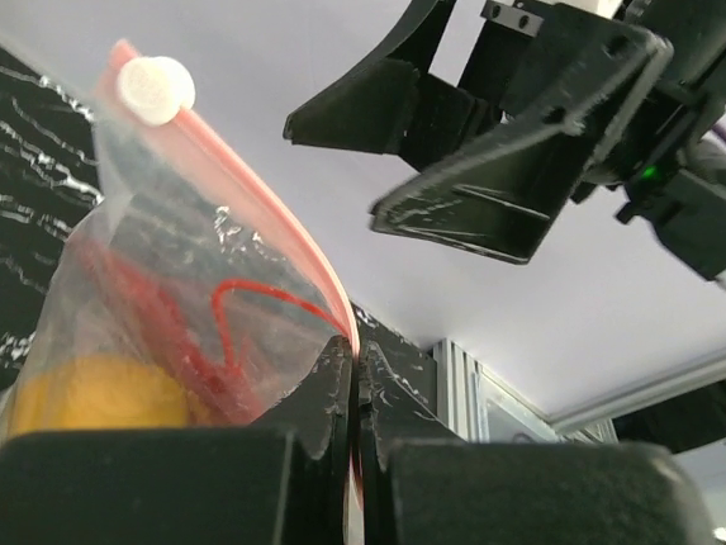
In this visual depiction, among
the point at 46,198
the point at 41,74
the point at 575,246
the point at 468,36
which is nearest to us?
the point at 46,198

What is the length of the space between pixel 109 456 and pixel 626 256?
0.719 meters

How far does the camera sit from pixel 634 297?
69.6 centimetres

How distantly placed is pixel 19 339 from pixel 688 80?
458 mm

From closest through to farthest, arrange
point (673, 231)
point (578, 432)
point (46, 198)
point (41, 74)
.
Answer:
point (673, 231)
point (46, 198)
point (41, 74)
point (578, 432)

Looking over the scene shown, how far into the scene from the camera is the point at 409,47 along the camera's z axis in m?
0.263

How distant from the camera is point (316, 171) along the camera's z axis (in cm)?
60.4

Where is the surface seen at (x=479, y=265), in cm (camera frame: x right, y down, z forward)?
(16.1, -1.0, 68.4)

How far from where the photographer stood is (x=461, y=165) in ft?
0.627

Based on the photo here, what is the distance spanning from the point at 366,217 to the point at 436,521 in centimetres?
61.6

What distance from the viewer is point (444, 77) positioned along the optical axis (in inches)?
20.47

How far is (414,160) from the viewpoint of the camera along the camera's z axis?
0.954ft

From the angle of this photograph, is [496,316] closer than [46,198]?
No

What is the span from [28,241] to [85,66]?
247 mm

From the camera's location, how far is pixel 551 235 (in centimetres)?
63.9

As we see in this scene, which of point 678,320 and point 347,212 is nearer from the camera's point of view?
point 347,212

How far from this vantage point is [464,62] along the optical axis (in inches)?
19.94

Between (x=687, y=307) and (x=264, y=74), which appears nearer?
(x=264, y=74)

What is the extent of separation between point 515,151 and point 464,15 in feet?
1.149

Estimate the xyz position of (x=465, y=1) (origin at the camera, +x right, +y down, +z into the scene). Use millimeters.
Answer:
(98, -258, 471)

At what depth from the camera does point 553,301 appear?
714 mm

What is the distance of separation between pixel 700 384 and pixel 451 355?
39.2 centimetres

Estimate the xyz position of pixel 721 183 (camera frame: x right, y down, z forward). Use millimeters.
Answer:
(202, -50, 275)
